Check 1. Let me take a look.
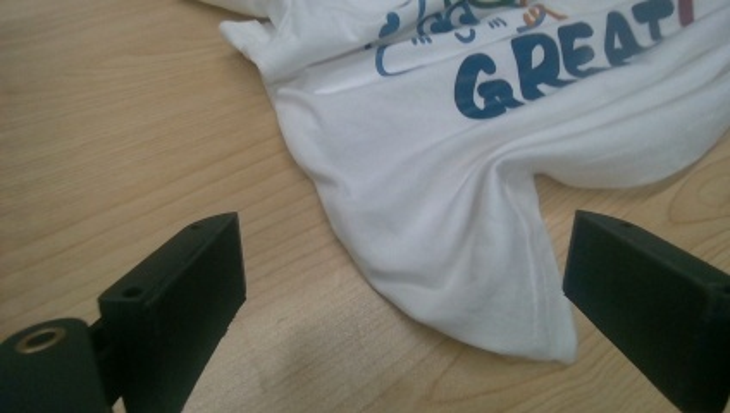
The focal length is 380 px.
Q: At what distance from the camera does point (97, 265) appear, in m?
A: 0.149
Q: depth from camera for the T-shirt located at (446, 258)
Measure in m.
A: 0.149
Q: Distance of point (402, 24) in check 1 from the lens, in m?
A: 0.205
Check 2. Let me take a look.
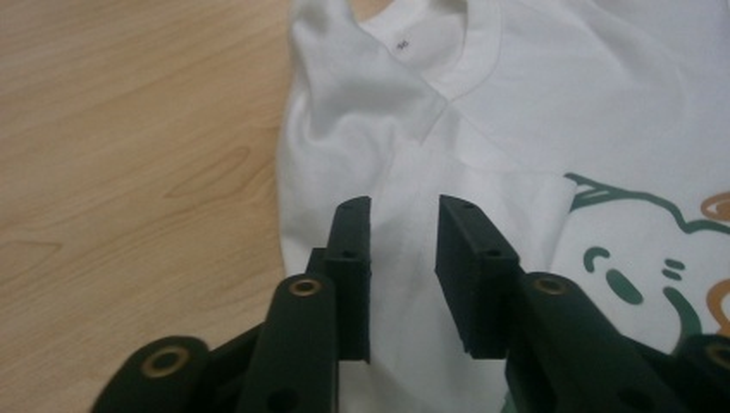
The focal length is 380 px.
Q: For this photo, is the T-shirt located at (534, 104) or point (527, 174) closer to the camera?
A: point (527, 174)
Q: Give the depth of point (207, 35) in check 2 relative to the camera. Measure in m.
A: 0.191
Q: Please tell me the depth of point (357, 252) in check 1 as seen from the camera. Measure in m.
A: 0.151
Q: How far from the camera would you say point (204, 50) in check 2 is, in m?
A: 0.184
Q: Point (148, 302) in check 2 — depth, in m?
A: 0.122
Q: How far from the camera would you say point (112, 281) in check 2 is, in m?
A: 0.125
